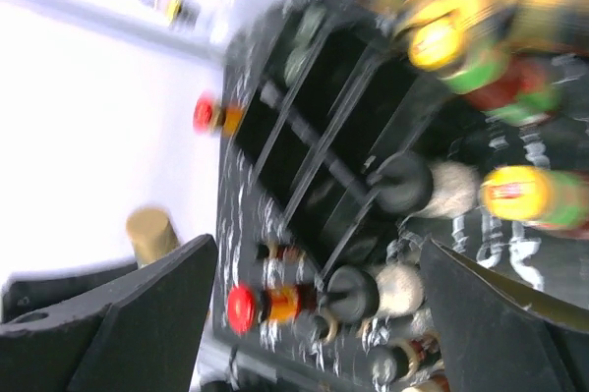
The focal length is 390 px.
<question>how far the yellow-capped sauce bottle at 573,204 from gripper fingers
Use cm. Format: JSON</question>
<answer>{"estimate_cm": 19.9}</answer>
